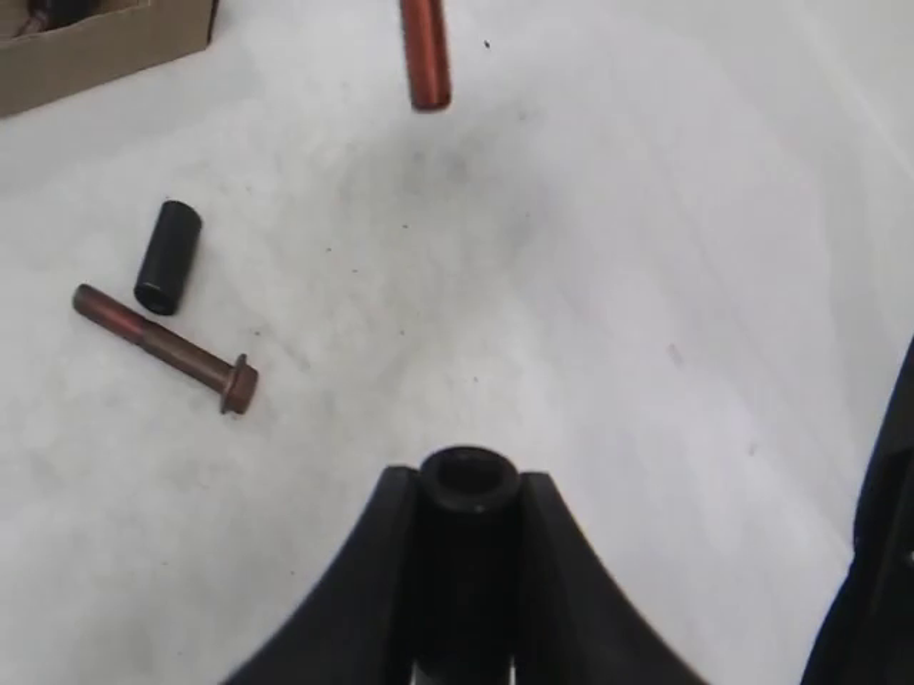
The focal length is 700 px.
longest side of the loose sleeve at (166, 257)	4.4 centimeters
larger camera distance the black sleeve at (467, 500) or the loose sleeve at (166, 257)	the loose sleeve
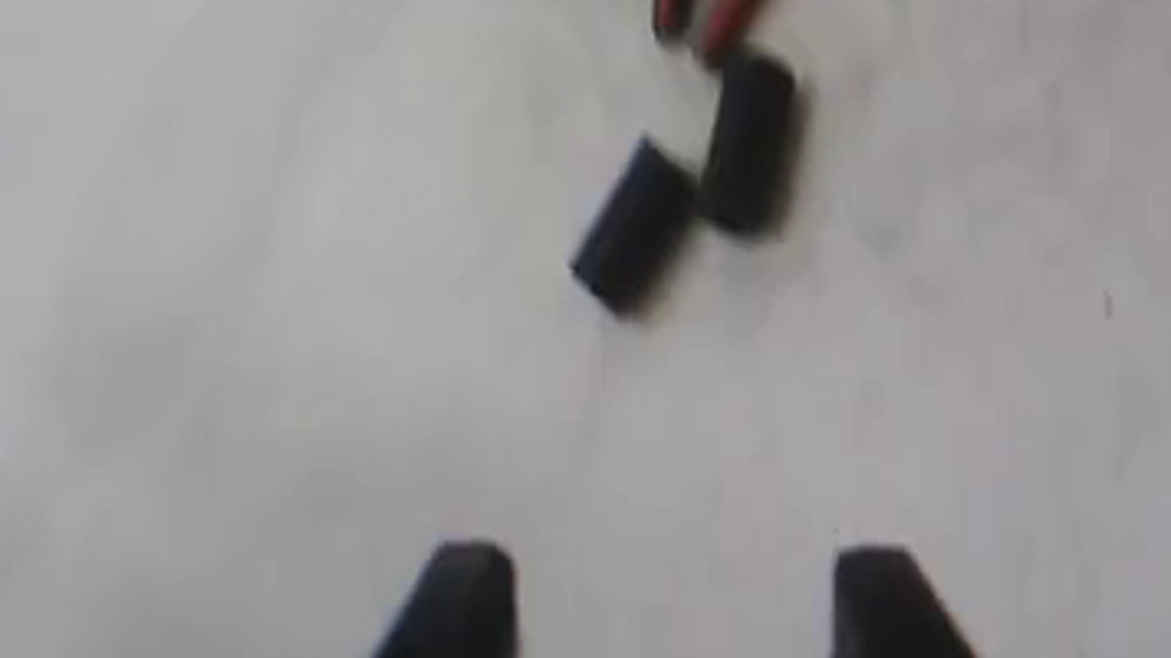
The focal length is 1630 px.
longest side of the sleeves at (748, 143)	3.8 centimeters
